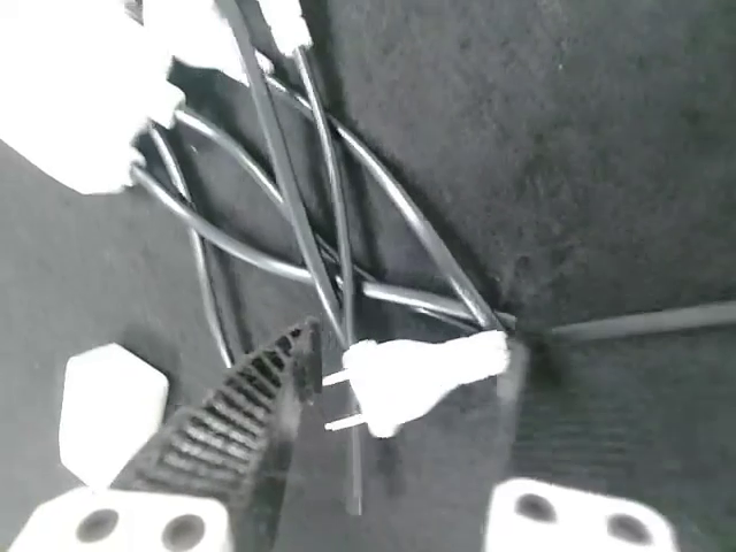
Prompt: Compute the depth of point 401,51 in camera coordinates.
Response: 13.7 cm or so.

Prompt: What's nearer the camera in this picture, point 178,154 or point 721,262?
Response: Looks like point 721,262.

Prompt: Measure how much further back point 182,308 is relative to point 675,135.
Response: My estimate is 8.2 cm.

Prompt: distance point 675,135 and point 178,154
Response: Estimated: 14.6 cm.

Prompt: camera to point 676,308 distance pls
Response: I'd say 11.9 cm.

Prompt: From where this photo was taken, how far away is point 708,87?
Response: Somewhere near 10.8 cm.

